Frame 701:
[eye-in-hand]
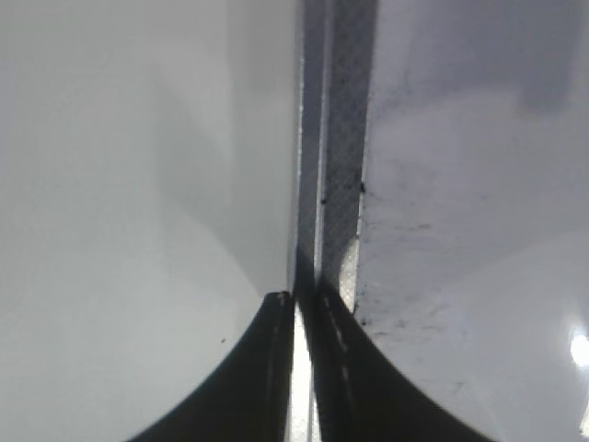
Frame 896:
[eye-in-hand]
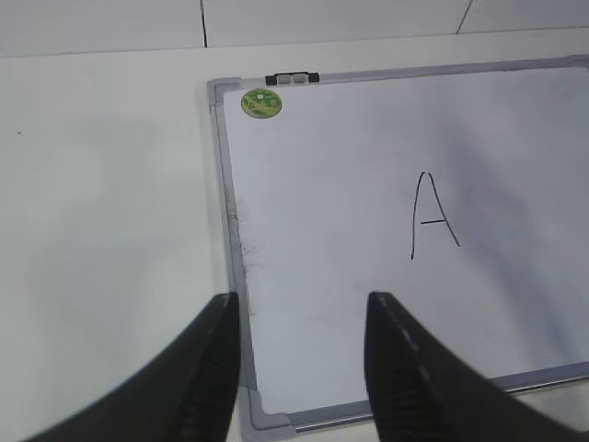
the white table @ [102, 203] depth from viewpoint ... 50 cm
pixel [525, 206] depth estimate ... 53 cm
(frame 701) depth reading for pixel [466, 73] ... 10 cm
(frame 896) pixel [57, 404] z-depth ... 39 cm
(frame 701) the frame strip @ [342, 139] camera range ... 10 cm
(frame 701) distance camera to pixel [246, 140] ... 10 cm
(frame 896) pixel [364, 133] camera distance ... 57 cm
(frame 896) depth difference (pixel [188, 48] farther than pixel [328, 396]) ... 22 cm
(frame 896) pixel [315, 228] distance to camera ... 50 cm
